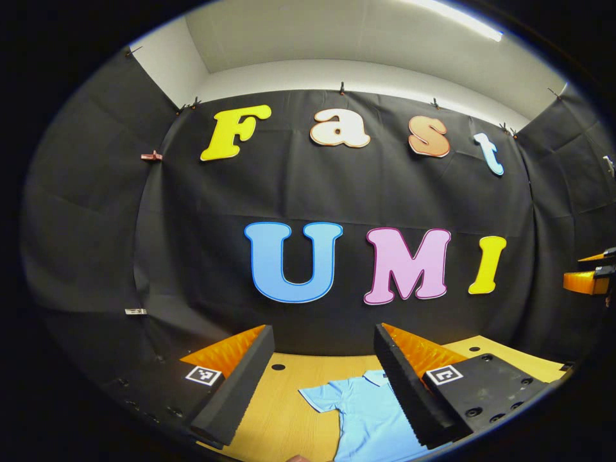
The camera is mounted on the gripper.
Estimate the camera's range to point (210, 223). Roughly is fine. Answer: around 70 cm
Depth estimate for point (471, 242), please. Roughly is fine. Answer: around 65 cm
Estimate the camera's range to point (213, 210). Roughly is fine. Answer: around 70 cm
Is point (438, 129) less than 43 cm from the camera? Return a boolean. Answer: false
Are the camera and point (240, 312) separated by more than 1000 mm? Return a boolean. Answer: false
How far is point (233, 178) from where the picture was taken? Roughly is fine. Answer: around 72 cm
